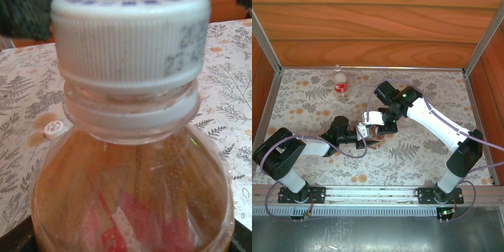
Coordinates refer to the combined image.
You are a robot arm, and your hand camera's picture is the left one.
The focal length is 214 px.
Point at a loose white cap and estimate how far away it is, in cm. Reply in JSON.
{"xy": [53, 128], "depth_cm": 30.3}
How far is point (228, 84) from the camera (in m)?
0.33
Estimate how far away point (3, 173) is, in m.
0.27
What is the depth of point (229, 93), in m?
0.31
